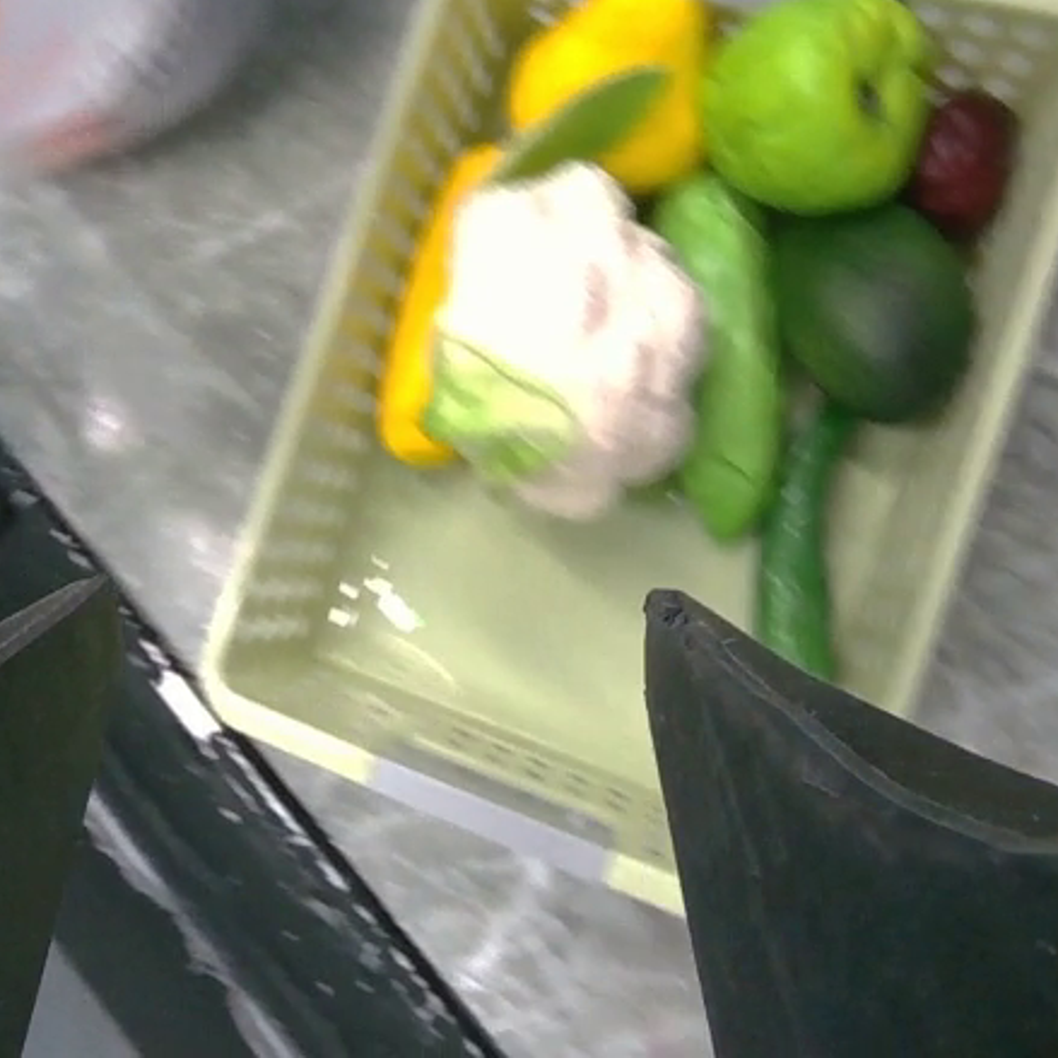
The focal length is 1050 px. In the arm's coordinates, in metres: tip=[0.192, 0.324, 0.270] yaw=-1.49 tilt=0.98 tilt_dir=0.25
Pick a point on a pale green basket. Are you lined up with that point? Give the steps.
Pale green basket: pixel (427, 625)
Going straight down, the gripper lands at: (574, 583)
Gap right in the image ≈ -0.058 m
Gap up in the image ≈ -0.016 m
Image right, in the arm's axes = (cos(yaw), sin(yaw)) = (cos(-1.49), sin(-1.49)) = (0.081, -0.997)
Image up, in the arm's axes = (-sin(yaw), cos(yaw)) = (0.997, 0.081)
Move = gap right · image right + gap up · image up = -0.058 · (0.081, -0.997) + (-0.016) · (0.997, 0.081) = (-0.021, 0.057) m
New position = tip + move = (0.192, 0.324) + (-0.021, 0.057) = (0.171, 0.381) m
Distance to move = √((-0.021)² + 0.057²) = 0.061 m
Lined up (within 0.02 m)? 0.061 ≥ 0.02, so no
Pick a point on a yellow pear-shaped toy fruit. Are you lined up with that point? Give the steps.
Yellow pear-shaped toy fruit: pixel (639, 20)
Going straight down, the gripper lands at: (574, 583)
Gap right in the image ≈ 0.033 m
Gap up in the image ≈ 0.180 m
Image right, in the arm's axes = (cos(yaw), sin(yaw)) = (cos(-1.49), sin(-1.49)) = (0.081, -0.997)
Image up, in the arm's axes = (-sin(yaw), cos(yaw)) = (0.997, 0.081)
Move = gap right · image right + gap up · image up = 0.033 · (0.081, -0.997) + 0.180 · (0.997, 0.081) = (0.182, -0.018) m
New position = tip + move = (0.192, 0.324) + (0.182, -0.018) = (0.374, 0.306) m
Distance to move = √(0.182² + (-0.018)²) = 0.183 m
Lined up (within 0.02 m)? 0.183 ≥ 0.02, so no
